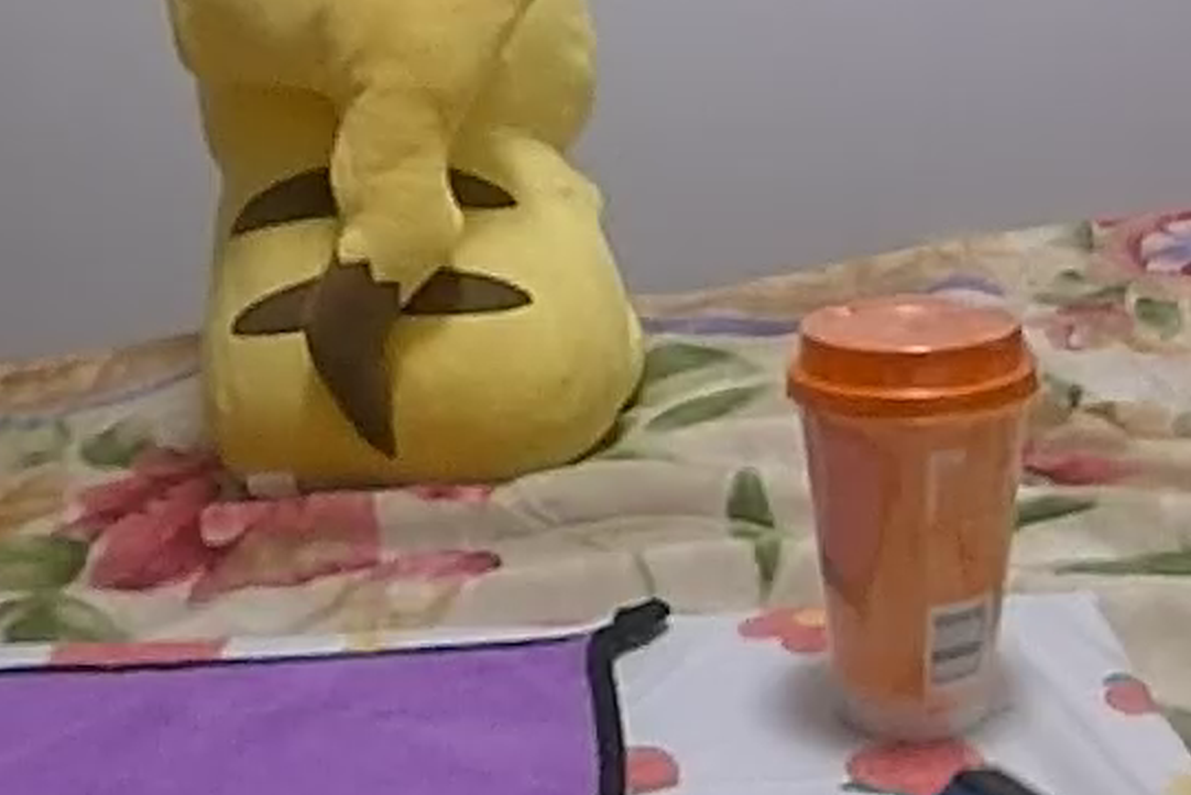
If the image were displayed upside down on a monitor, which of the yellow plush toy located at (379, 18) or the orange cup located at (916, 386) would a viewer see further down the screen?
the yellow plush toy
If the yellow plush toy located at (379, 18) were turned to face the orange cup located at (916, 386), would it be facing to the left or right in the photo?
right
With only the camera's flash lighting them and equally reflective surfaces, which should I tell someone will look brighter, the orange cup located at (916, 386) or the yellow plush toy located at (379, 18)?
the orange cup
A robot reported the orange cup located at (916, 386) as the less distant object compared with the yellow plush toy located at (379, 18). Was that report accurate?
yes
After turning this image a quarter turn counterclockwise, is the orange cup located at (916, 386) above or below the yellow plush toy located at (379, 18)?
above
